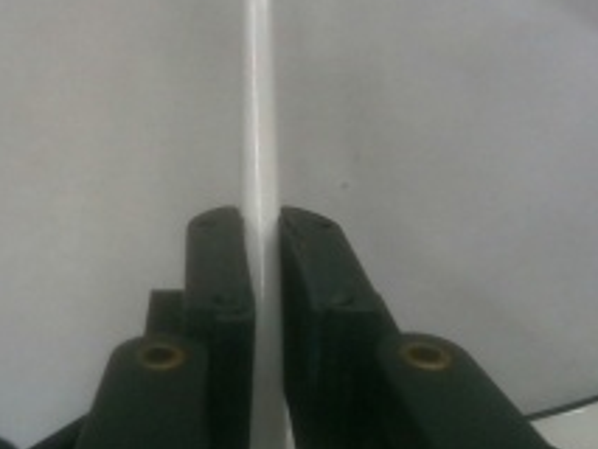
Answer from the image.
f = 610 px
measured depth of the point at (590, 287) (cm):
14.0
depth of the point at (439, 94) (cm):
15.2
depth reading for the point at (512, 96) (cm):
15.3
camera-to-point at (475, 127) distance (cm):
15.0
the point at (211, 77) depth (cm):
14.9
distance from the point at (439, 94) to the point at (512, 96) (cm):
1.7
